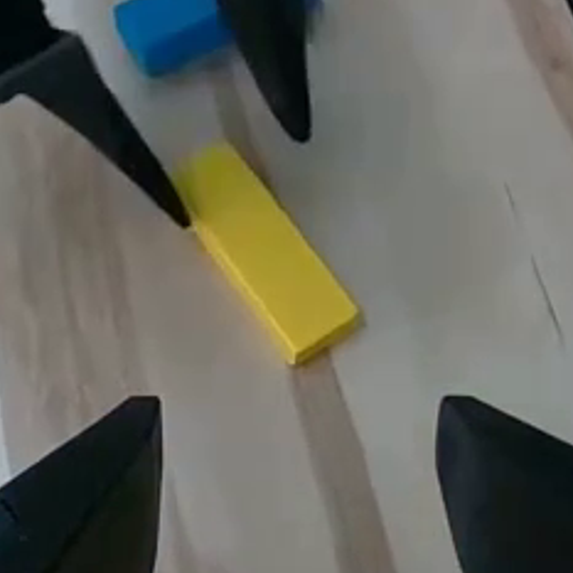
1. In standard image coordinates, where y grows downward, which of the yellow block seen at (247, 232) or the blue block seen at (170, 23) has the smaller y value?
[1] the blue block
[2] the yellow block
1
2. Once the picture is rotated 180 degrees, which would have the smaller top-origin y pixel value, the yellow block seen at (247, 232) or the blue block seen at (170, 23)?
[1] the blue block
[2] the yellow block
2
